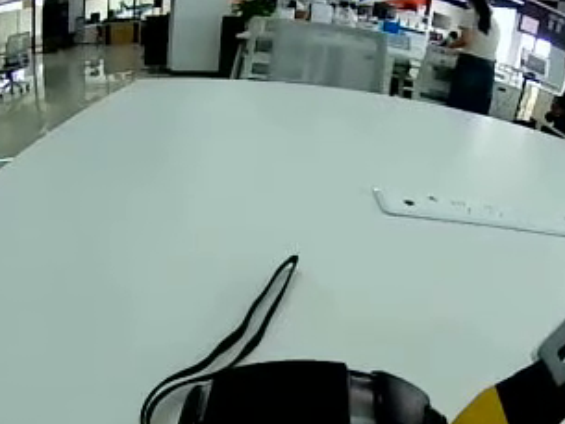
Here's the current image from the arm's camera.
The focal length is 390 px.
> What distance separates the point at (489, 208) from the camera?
15.4 in
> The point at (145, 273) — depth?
9.8 in
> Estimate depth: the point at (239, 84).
32.7 in
